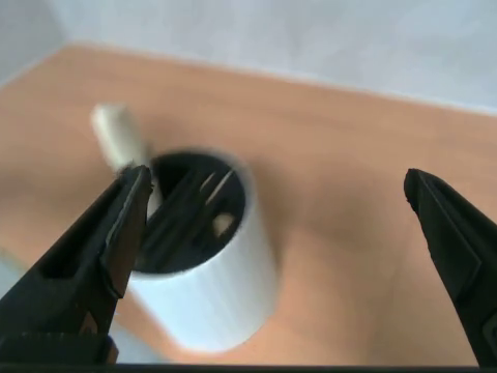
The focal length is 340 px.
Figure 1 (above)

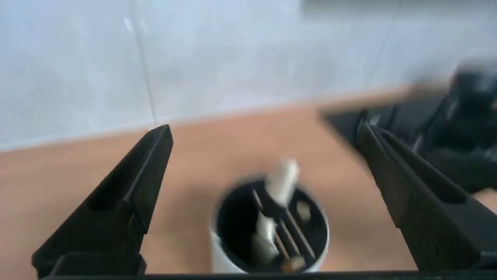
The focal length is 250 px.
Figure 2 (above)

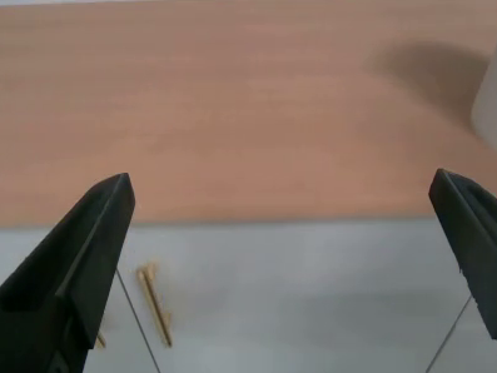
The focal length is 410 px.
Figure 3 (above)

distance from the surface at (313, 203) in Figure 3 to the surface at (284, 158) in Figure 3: 6.9 centimetres
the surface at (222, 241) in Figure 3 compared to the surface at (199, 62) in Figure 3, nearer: The surface at (222, 241) in Figure 3
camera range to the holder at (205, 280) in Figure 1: 29.3 centimetres
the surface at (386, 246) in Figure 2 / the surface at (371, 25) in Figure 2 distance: 63.0 centimetres
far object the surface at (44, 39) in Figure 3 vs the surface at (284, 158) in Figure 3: The surface at (44, 39) in Figure 3
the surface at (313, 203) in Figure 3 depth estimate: 35.8 centimetres
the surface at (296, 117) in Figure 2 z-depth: 89.8 centimetres
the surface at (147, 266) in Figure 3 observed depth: 41.8 centimetres
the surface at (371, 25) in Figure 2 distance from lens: 76.6 centimetres
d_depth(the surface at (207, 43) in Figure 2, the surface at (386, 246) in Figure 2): 13.0 centimetres
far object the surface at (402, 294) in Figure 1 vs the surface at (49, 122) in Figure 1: The surface at (49, 122) in Figure 1
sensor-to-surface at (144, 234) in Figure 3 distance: 38.3 centimetres
